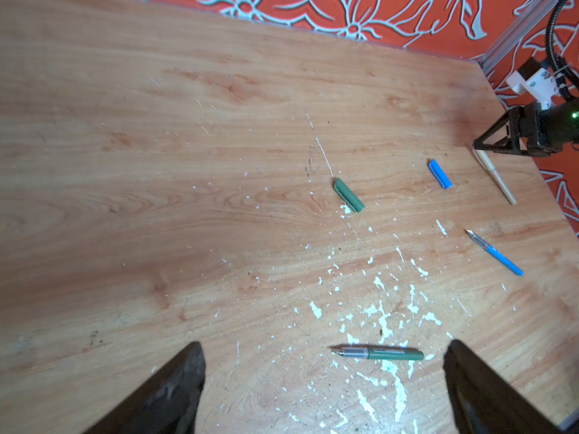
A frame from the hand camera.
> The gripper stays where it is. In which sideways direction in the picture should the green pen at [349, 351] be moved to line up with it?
left
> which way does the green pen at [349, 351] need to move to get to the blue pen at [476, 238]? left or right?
right
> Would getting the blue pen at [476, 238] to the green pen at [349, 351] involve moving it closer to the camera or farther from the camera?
closer
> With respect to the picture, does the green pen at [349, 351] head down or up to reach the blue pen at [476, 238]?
up
